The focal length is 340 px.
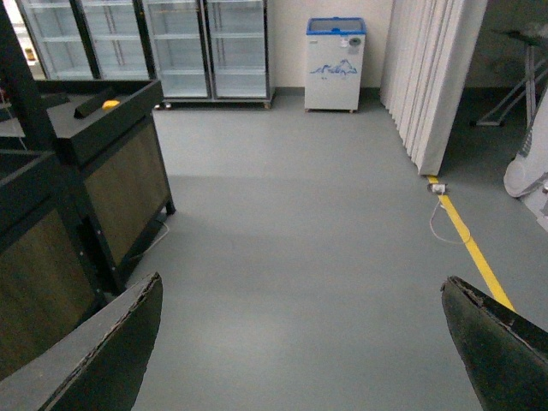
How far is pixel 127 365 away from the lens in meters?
0.08

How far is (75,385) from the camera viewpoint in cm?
6.3

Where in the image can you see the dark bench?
(121,183)

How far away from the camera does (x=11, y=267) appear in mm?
841

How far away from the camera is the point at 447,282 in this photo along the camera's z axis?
97mm

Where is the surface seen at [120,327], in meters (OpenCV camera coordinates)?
(-0.034, 0.026, 0.075)

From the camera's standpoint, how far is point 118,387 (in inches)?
3.02

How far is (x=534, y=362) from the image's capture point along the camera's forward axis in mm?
68

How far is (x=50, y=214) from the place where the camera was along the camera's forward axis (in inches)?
37.69

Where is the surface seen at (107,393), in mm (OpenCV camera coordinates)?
(-36, 40, 73)

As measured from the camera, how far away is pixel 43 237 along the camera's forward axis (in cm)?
93.2

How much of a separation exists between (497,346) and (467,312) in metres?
0.01
